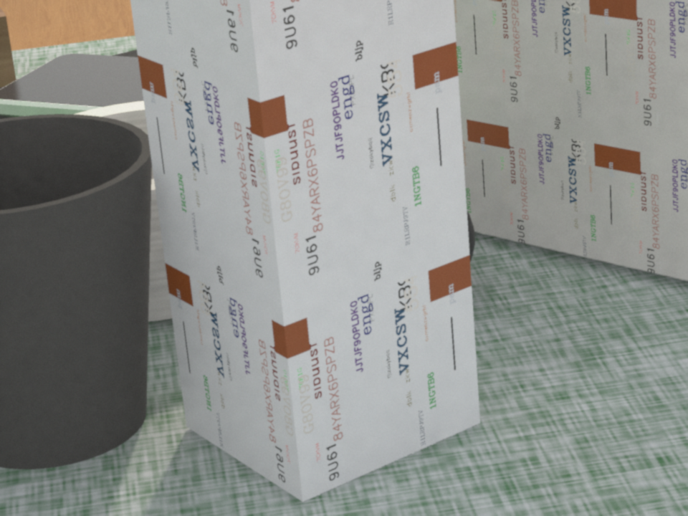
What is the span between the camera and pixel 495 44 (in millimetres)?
678

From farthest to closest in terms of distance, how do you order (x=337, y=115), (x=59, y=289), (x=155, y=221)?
1. (x=155, y=221)
2. (x=59, y=289)
3. (x=337, y=115)

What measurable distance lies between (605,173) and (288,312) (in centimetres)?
17.9

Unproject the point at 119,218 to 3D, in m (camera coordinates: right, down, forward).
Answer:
(-0.065, -0.011, 0.559)

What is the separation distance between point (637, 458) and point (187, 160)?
0.510 feet

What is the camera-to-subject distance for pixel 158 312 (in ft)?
2.192

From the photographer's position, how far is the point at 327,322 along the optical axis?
1.767ft

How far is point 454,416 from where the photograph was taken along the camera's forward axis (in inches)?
22.77

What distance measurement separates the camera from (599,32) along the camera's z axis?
0.648 m

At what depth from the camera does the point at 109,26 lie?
3.230 metres

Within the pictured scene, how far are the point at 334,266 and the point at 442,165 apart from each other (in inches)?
1.73

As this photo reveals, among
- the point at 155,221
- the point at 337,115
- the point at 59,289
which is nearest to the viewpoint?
the point at 337,115

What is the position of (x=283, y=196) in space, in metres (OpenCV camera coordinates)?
(-0.016, -0.016, 0.517)

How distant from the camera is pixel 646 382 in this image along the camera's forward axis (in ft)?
1.977

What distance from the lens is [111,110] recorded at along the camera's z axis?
0.731 metres

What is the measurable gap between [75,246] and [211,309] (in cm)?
4.4

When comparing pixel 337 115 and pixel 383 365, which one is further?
pixel 383 365

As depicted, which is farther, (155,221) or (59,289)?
(155,221)

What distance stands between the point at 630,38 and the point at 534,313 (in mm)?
97

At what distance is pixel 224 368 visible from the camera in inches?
22.29

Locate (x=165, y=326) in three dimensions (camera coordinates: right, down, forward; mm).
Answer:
(-62, 24, 670)

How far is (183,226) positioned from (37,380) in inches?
2.48

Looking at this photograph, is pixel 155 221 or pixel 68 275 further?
pixel 155 221
